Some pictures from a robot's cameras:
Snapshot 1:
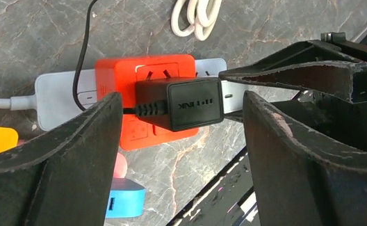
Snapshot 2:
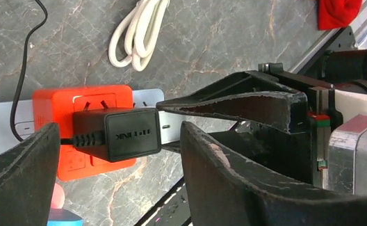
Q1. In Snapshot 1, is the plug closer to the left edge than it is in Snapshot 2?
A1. no

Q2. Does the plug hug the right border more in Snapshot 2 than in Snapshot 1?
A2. no

